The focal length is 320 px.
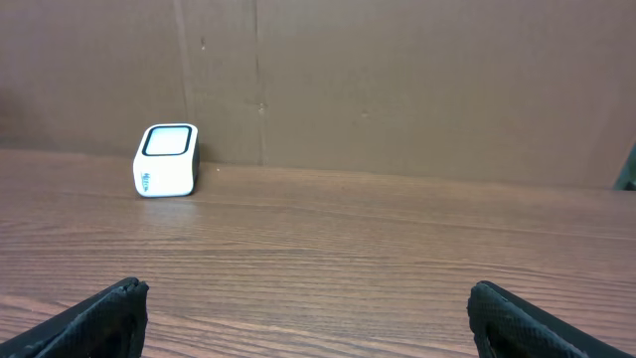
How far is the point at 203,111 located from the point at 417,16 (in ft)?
1.365

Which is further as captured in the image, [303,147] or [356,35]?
[303,147]

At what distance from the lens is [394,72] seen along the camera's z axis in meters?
0.550

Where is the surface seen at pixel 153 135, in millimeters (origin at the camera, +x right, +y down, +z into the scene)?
(-275, -71, 546)

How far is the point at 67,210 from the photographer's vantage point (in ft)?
1.570

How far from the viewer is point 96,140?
0.677 metres

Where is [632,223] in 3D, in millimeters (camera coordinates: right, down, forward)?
(484, 69, 488)

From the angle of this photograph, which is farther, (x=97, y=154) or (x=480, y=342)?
(x=97, y=154)

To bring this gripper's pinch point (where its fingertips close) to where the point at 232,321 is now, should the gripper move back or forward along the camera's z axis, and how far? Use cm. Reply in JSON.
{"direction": "forward", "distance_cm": 21.1}

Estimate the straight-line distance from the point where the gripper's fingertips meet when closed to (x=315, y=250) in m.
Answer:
0.318

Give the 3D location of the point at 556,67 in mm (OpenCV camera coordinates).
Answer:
(391, -179, 518)

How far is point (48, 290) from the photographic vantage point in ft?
1.097

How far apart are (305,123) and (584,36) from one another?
46.5 cm

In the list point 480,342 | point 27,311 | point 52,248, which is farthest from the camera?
point 52,248

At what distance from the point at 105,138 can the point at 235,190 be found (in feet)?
1.122

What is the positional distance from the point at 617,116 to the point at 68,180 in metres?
0.955

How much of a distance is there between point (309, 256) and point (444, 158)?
350 mm

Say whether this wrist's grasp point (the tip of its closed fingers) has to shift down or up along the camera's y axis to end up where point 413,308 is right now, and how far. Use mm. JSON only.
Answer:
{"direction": "down", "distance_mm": 98}

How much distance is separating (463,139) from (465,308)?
0.347 meters

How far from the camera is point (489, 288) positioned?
87 mm

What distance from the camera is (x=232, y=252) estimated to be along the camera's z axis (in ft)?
1.313

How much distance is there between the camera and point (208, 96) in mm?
607

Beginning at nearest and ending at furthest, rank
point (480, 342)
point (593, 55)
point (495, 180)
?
point (480, 342) → point (593, 55) → point (495, 180)

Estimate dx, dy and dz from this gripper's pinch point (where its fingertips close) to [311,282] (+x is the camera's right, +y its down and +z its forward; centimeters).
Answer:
(-0.4, 8.1, 26.0)

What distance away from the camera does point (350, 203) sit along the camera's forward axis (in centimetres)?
51.8

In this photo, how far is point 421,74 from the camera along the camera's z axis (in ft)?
1.790

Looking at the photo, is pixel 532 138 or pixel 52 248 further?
pixel 532 138
